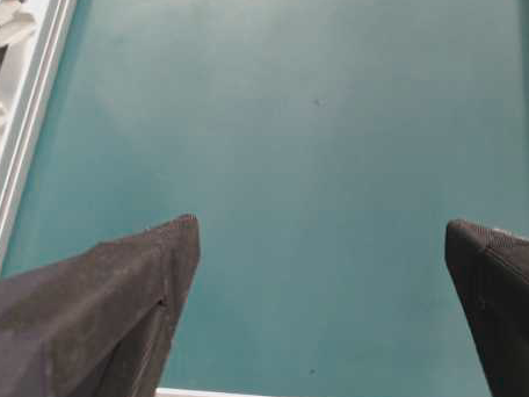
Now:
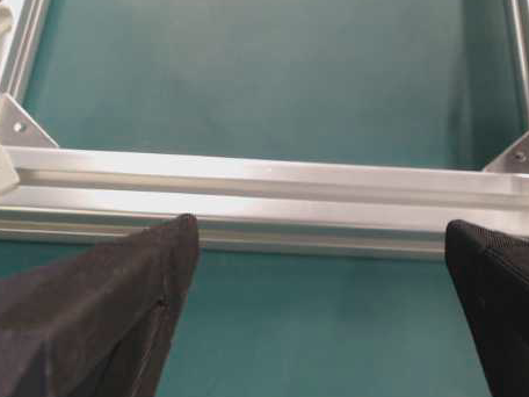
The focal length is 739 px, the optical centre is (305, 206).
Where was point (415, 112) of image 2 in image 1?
hidden
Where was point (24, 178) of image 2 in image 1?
out of view
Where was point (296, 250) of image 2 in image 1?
out of view
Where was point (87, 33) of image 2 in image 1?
[80, 184]
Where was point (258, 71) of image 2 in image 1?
[282, 239]
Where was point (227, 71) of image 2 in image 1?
[246, 239]
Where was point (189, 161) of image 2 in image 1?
out of view
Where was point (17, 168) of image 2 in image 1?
out of view
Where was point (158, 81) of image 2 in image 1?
hidden
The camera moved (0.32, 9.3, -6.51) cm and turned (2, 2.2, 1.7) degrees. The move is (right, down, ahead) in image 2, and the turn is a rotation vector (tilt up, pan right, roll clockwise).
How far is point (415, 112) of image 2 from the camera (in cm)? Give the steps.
Same point in image 1: hidden, so can't triangulate
Depth by eye ≈ 36.6 cm
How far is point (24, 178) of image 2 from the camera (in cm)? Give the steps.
Same point in image 1: out of view, so can't triangulate
Depth by eye ≈ 30.3 cm
